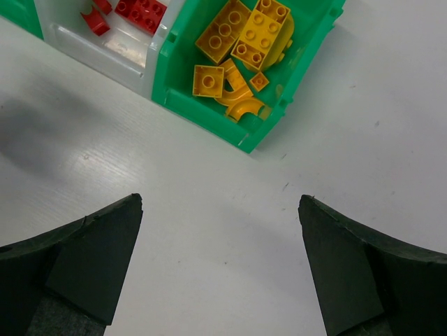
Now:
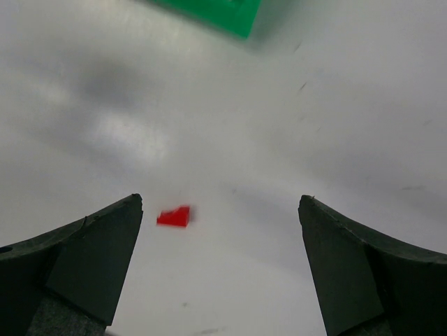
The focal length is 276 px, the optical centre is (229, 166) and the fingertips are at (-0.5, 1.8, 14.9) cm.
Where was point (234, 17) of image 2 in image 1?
[243, 139]
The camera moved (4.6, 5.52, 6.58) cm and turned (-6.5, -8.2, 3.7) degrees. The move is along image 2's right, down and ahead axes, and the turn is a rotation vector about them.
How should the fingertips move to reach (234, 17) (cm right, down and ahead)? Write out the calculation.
Same point in image 1: (243, 139)
Lens distortion: small
Corrected for the turn = (243, 139) rotated by (6.5, 8.2, -3.7) degrees = (281, 104)
Shift in y = 104 - 17 = 87 px
Pixels from centre = 104 - 166 = -62 px
Depth = (focal length * move down - pixels from centre * move ahead) / shift = (276 * 5.52 - (-62) * 6.58) / 87 = (1523.52 - (-407.96)) / 87 = 1931.48 / 87 = 22.2 cm
Right of the camera = (x - centre x) * depth / focal length = (234 - 229) * 22.2 / 276 = 0.4 cm
Down from the camera = (y - centre y) * depth / focal length = (17 - 166) * 22.2 / 276 = -12.0 cm
Offset = (right, down, depth) - fingertips = (0.4, -12.0, 22.2) - (-0.5, 1.8, 14.9) = (0.9, -13.8, 7.3) cm
Is that point where the fingertips would close? no
